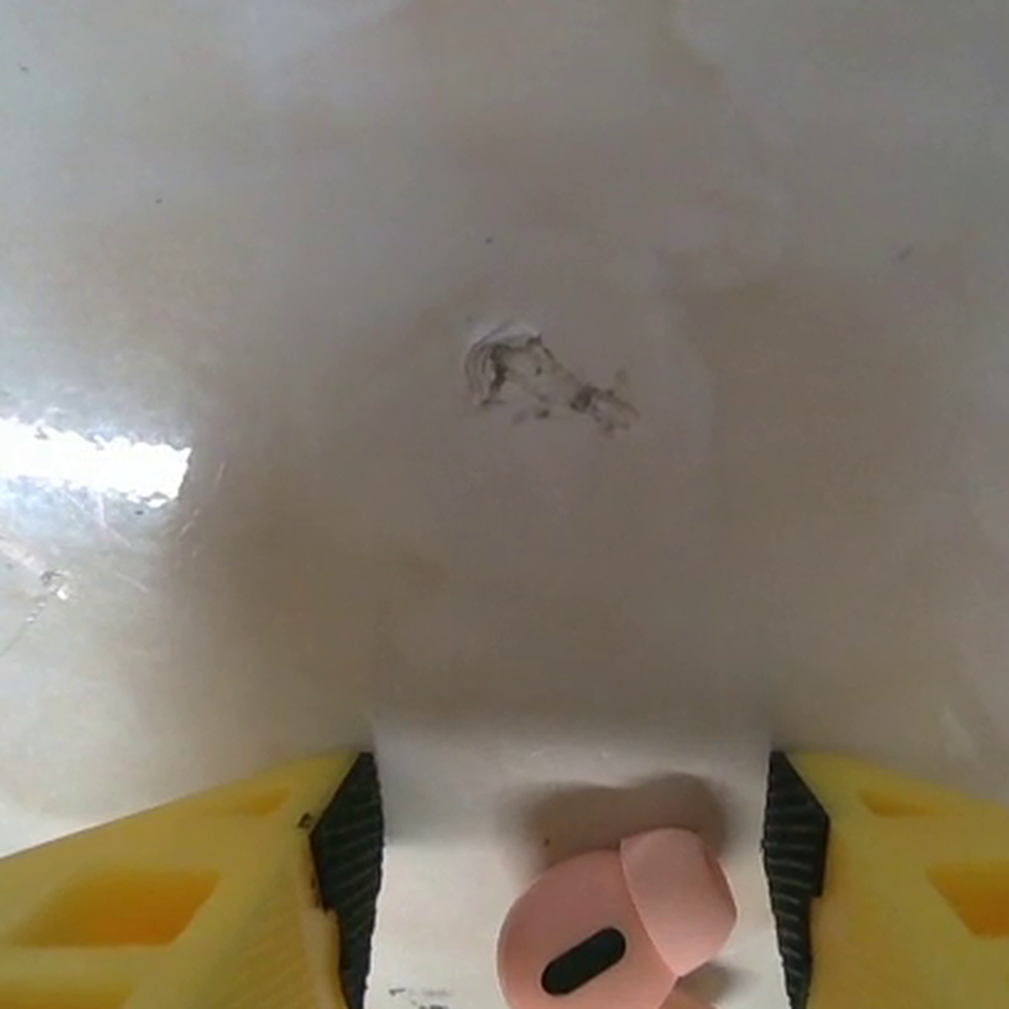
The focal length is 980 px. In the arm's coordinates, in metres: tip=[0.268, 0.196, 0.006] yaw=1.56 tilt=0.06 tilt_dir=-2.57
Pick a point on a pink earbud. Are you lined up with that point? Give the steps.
Pink earbud: pixel (621, 928)
Going straight down, the gripper lands at: (575, 800)
Gap right in the image ≈ 0.005 m
Gap up in the image ≈ -0.007 m
Image right, in the arm's axes = (cos(yaw), sin(yaw)) = (cos(1.56), sin(1.56)) = (0.011, 1.000)
Image up, in the arm's axes = (-sin(yaw), cos(yaw)) = (-1.000, 0.011)
Move = gap right × image right + gap up × image up = 0.005 × (0.011, 1.000) + (-0.007) × (-1.000, 0.011) = (0.007, 0.005) m
Target = tip + move = (0.268, 0.196) + (0.007, 0.005) = (0.275, 0.201) m
Length of the move = √(0.007² + 0.005²) = 0.009 m
Lined up (within 0.02 m)? 0.009 < 0.02, so yes
